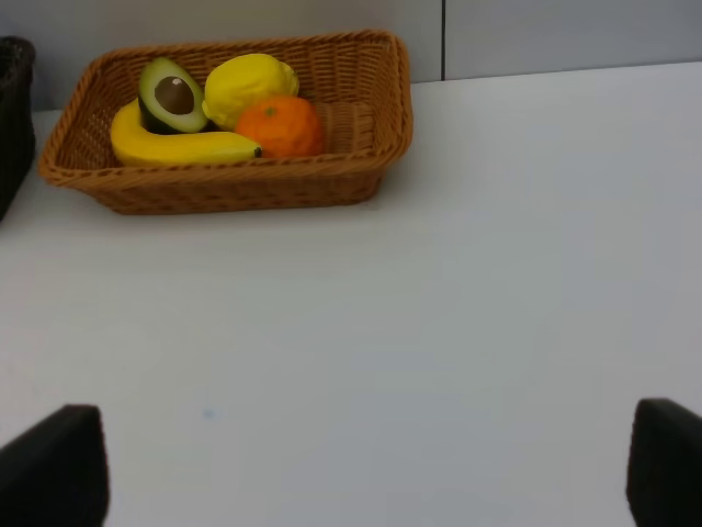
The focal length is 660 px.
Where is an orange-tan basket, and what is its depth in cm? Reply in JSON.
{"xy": [230, 188], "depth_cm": 52.8}
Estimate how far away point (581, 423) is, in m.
0.406
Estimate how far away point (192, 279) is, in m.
0.525
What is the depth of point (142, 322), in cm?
50.0
